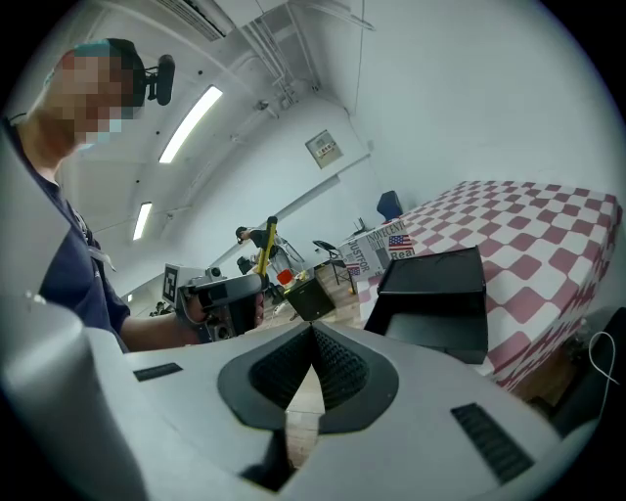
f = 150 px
| point (309,211) observed depth | 277cm |
| pixel of the black box | (434,285) |
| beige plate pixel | not in the image |
